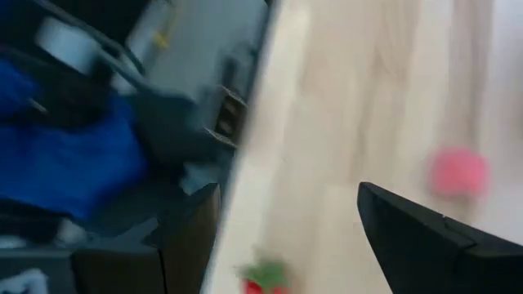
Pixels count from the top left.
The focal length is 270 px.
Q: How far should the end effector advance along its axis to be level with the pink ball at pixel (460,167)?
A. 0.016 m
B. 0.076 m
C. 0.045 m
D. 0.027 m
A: C
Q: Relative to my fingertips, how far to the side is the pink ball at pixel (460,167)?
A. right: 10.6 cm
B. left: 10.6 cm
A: A
